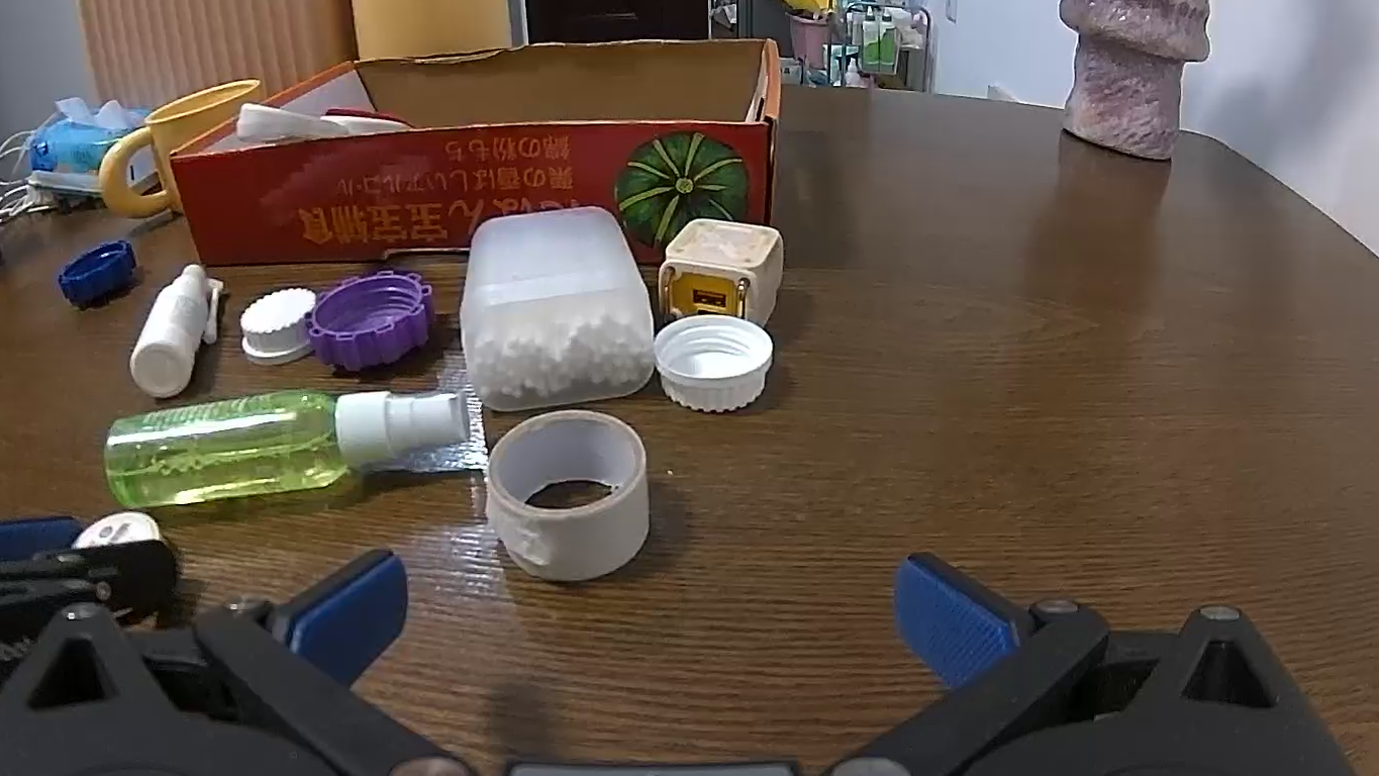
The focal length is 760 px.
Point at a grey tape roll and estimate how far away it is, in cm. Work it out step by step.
Pixel: (581, 543)
Edge pixels: (488, 496), (647, 496)
Size in the image = 647 - 488 = 159 px
True size ≈ 4.1 cm
Depth = focal length × true size / size in the image = 760 × 4.1 / 159 = 19.6 cm
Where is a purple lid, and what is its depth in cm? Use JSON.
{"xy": [357, 342], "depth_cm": 26.9}
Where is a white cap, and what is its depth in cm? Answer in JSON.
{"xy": [379, 428], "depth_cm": 22.0}
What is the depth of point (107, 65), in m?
0.554
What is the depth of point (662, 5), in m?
4.215
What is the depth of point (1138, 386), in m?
0.260
